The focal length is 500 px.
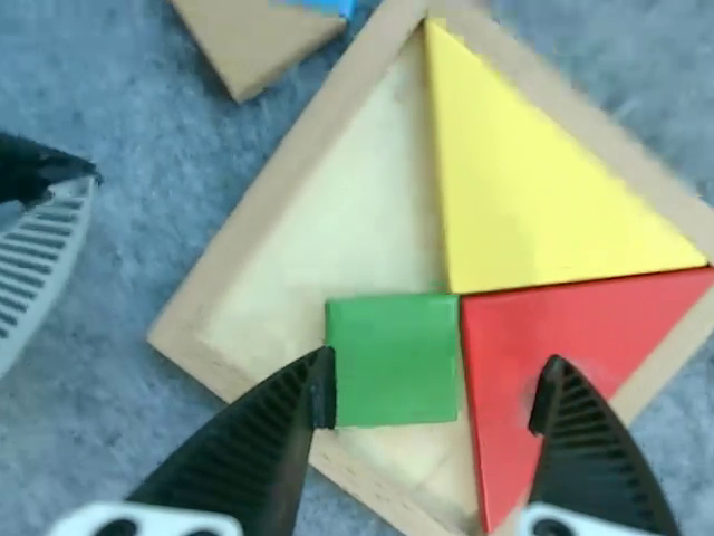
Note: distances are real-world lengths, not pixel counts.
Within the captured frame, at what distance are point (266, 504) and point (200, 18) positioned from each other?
0.364ft

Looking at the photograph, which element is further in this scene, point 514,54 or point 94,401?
point 94,401

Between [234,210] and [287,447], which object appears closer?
[287,447]

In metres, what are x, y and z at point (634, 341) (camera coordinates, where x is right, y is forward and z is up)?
(0.070, 0.134, -0.019)

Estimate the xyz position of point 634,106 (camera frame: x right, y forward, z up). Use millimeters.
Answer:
(71, 134, 43)

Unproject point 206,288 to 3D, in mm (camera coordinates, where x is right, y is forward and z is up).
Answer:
(-44, 135, -5)

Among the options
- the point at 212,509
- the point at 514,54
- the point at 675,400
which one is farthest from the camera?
the point at 675,400

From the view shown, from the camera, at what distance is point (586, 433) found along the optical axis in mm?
93

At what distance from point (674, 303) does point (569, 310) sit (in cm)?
2.7

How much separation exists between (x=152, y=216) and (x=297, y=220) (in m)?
0.041

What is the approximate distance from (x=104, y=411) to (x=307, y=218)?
0.084m

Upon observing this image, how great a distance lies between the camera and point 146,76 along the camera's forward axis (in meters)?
0.136

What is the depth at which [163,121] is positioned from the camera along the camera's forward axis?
0.451 ft

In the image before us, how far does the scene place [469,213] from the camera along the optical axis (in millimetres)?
129

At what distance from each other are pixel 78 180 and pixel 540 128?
0.114 meters

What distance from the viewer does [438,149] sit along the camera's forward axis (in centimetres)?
12.8

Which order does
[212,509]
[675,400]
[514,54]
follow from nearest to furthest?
[212,509], [514,54], [675,400]

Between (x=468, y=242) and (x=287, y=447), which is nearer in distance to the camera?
(x=287, y=447)

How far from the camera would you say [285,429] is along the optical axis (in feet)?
0.314

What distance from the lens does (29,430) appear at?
0.150m

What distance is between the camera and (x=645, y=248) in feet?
0.427

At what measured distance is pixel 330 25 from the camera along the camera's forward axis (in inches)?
4.93

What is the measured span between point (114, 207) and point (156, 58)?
0.042 m
